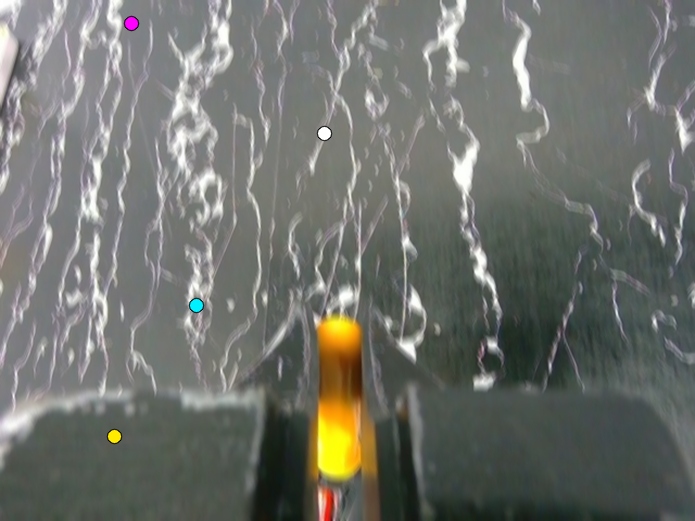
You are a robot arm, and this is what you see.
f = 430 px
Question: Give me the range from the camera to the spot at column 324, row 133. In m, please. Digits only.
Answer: 0.285

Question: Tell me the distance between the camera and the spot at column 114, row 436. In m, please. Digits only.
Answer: 0.034

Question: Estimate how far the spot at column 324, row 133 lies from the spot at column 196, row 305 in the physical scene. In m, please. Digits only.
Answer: 0.147

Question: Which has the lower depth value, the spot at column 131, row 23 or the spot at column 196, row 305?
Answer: spot at column 196, row 305

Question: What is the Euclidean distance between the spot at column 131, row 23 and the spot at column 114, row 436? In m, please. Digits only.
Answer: 0.505

